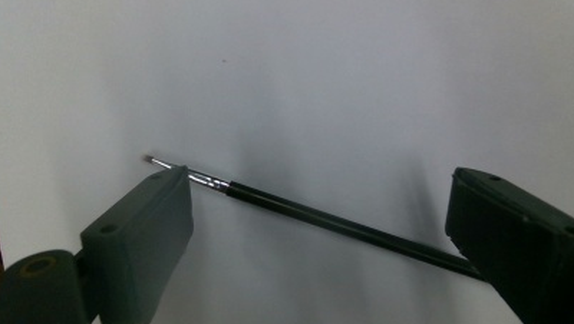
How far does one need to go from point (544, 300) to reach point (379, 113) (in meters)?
0.07

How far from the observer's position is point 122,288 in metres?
0.06

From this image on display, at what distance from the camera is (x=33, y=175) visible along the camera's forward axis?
0.13 meters

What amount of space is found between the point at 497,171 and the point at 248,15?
11.0 centimetres

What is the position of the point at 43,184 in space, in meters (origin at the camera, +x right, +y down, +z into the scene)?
(-0.098, 0.009, 0.126)

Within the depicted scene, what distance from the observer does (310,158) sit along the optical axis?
0.12 m

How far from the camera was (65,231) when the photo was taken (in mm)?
126

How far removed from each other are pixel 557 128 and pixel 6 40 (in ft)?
0.70

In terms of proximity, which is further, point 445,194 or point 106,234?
point 445,194

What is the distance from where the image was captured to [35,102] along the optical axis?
0.12 meters

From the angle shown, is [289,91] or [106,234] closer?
[106,234]

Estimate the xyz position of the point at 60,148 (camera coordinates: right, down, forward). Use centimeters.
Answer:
(-9.1, -0.6, 12.5)

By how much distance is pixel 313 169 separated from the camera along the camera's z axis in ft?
0.39

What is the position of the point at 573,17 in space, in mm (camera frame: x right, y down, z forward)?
(103, -52, 110)

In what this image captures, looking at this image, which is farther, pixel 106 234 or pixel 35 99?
pixel 35 99

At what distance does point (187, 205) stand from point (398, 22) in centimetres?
9.8

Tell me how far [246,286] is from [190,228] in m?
0.04

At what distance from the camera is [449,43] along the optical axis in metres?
0.11

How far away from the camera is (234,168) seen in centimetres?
12.0

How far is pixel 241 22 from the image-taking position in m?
0.12

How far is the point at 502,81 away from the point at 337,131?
0.207 feet
